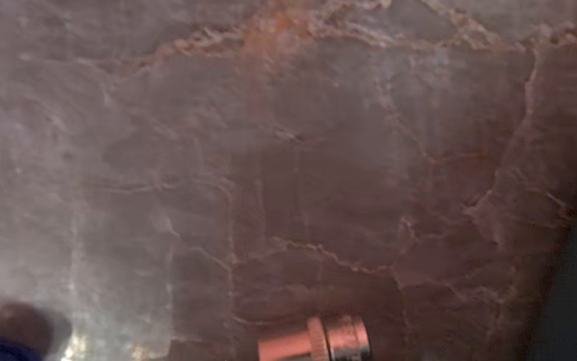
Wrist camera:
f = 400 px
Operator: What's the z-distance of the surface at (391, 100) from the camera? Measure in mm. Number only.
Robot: 96
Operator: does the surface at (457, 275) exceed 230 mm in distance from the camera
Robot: nope
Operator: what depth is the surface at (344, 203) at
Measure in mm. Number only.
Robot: 99
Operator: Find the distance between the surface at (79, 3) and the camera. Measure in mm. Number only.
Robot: 91
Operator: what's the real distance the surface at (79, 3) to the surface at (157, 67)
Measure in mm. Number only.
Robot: 19
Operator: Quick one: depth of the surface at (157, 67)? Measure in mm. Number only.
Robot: 93
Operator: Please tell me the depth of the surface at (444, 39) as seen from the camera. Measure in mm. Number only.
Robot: 95
